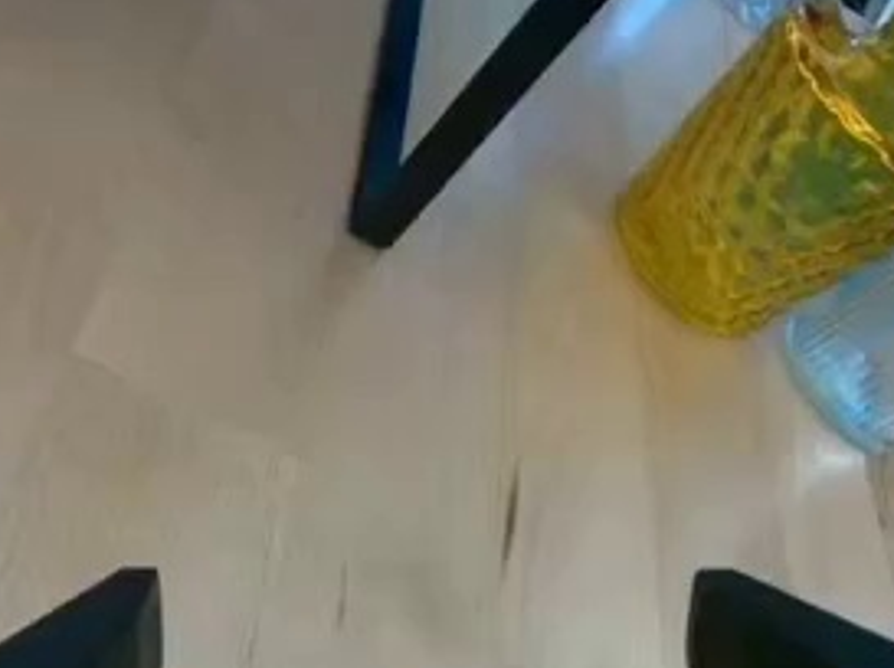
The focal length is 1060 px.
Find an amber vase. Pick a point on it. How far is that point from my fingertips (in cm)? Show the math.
Where the fingertips would meet: at (421, 613), depth ≈ 11.0 cm
Amber vase: at (813, 168), depth ≈ 27.1 cm
Ahead = object depth - fingertip depth = 27.1 - 11.0 = 16.1 cm
Right of the fingertips ≈ 11.6 cm
Down from the fingertips ≈ -8.6 cm
Straight-line distance = √(ahead² + right² + down²) = √(16.1² + 11.6² + (-8.6)²) = 21.6 cm
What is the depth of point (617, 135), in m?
0.349
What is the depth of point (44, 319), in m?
0.186
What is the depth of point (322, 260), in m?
0.235
